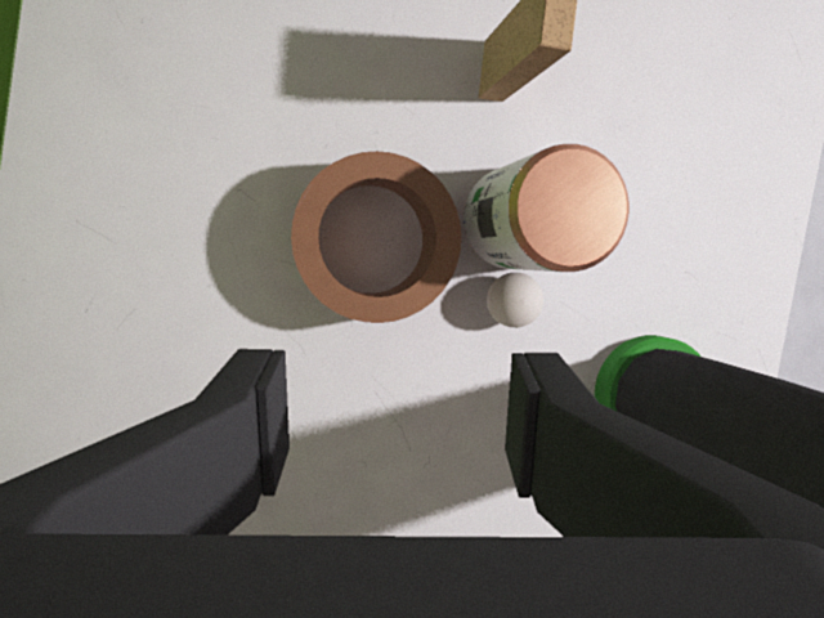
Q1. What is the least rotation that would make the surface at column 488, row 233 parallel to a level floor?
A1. 90 degrees

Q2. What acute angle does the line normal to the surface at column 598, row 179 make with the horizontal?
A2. 90 degrees

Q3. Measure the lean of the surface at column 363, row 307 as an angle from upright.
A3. 90 degrees

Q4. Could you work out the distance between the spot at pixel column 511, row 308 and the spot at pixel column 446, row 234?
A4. 7.0 cm

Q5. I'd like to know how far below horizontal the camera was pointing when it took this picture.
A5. 79 degrees

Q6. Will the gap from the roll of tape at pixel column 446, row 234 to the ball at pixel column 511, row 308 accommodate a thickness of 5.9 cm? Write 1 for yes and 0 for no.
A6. 0

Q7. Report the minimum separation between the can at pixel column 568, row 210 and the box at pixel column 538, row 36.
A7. 4.7 cm

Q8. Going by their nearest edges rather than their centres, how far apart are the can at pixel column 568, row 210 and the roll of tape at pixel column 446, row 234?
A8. 1.4 cm

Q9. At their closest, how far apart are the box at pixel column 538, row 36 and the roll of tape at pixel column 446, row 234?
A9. 7.3 cm

